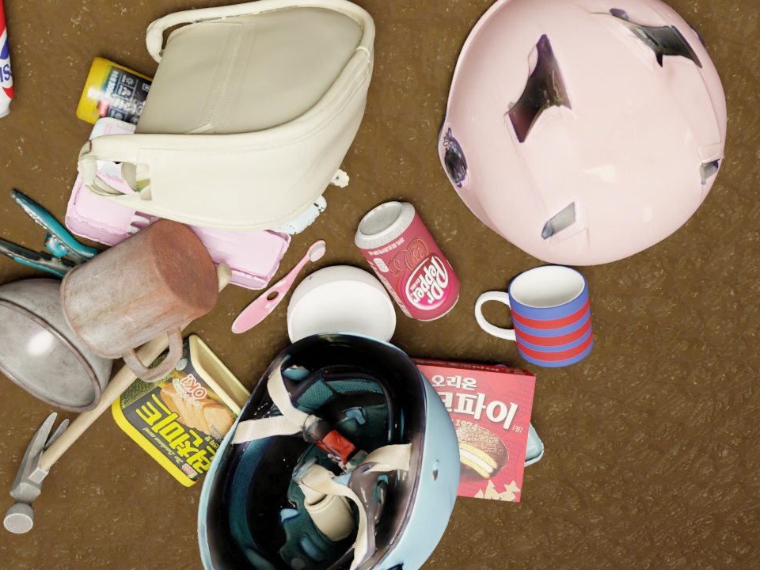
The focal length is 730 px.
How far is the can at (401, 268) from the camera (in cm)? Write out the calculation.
Edge pixels: (373, 208), (441, 317)
True span ~ 12.4 cm
Apparent span = sqrt((441 - 373)**2 + (317 - 208)**2) = 128 px
Distance from the camera = focal length * true span / apparent span = 730 * 12.4 / 128 = 70.7 cm
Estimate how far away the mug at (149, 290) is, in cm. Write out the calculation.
Edge pixels: (82, 342), (216, 266)
True span ~ 13.1 cm
Apparent span = sqrt((216 - 82)**2 + (342 - 266)**2) = 154 px
Distance from the camera = focal length * true span / apparent span = 730 * 13.1 / 154 = 62.1 cm
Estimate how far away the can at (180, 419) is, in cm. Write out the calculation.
Edge pixels: (228, 368), (144, 451)
True span ~ 12.3 cm
Apparent span = sqrt((228 - 144)**2 + (451 - 368)**2) = 118 px
Distance from the camera = focal length * true span / apparent span = 730 * 12.3 / 118 = 76.1 cm
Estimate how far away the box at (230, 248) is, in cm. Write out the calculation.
Edge pixels: (89, 136), (319, 214)
True span ~ 21.5 cm
Apparent span = sqrt((319 - 89)**2 + (214 - 136)**2) = 243 px
Distance from the camera = focal length * true span / apparent span = 730 * 21.5 / 243 = 64.6 cm
